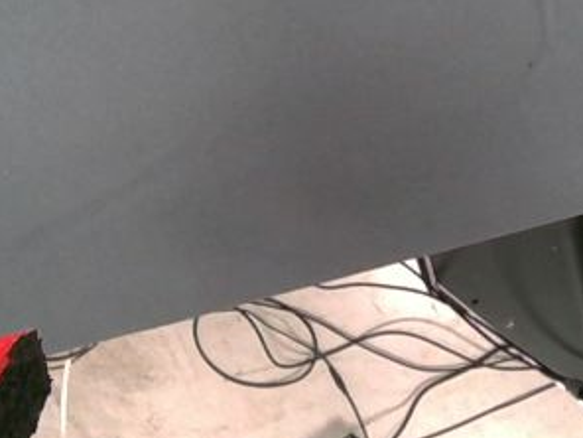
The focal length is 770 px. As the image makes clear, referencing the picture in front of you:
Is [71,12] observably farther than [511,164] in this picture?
No

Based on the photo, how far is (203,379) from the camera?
1615 mm

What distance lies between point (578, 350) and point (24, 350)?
1.098 meters

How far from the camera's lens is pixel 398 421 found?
1.623m

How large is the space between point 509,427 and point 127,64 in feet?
4.957

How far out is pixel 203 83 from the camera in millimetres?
290

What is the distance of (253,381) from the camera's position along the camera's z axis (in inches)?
63.27

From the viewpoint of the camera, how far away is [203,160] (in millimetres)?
304

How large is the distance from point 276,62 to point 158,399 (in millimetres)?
1457

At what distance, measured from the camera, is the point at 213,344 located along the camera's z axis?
157.1cm

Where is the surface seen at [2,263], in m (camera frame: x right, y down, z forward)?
(-0.118, 0.018, 0.328)

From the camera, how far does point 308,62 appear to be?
0.935 ft

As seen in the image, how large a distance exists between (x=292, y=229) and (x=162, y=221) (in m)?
0.053

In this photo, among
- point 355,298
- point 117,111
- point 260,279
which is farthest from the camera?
point 355,298

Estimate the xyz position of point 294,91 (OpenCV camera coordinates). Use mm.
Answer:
(1, -48, 291)

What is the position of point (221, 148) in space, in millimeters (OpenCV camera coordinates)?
(-27, -27, 302)

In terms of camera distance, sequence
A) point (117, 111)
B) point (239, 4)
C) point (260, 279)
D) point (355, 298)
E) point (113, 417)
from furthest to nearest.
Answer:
point (113, 417)
point (355, 298)
point (260, 279)
point (117, 111)
point (239, 4)

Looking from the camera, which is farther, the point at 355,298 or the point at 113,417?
the point at 113,417

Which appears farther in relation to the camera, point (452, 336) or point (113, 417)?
point (113, 417)

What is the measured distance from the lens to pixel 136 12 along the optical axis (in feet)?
0.915

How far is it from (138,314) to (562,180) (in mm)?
186

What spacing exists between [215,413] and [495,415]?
589mm

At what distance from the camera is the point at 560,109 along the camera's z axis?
0.289m
